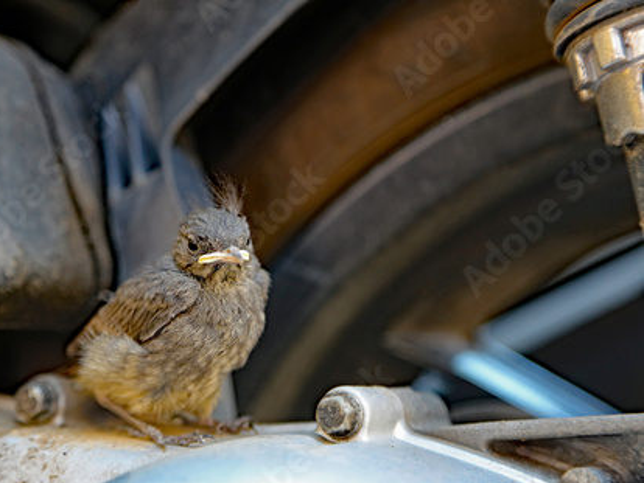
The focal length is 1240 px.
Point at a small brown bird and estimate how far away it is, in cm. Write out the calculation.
Pixel: (178, 328)
Opposite edges: (122, 418), (240, 201)
Span in pixels = √((240 − 122)² + (418 − 201)²) = 247 px
Real span ≈ 7.9 cm
Distance = focal length × real span ÷ span in pixels = 1240 × 7.9 ÷ 247 = 39.7 cm
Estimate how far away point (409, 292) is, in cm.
40.7
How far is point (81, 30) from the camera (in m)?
0.43
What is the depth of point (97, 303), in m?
0.42
